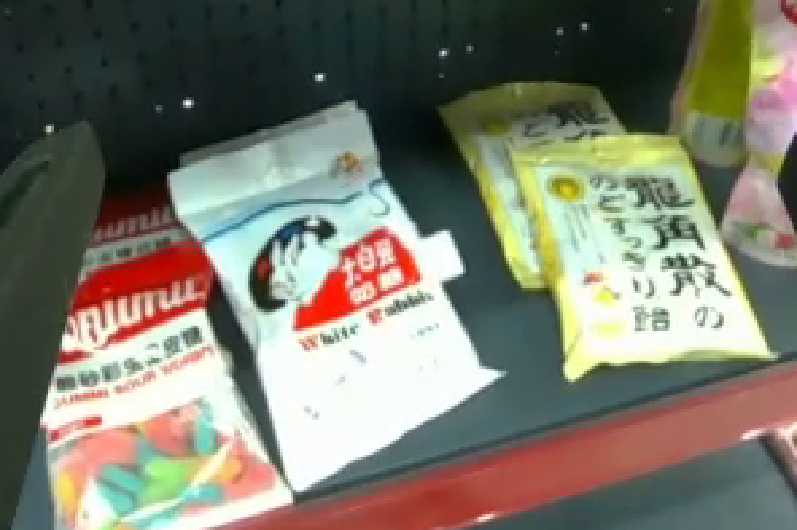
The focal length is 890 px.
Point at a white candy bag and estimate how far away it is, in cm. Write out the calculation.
Pixel: (289, 208)
Edge pixels: (249, 145), (398, 438)
Size in the image = sqrt((398 - 249)^2 + (438 - 145)^2) = 329 px
Actual size: about 21.4 cm
Distance = focal length * actual size / size in the image = 890 * 21.4 / 329 = 57.9 cm
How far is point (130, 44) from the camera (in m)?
0.593
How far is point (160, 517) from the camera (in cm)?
47.8
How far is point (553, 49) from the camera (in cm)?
70.8
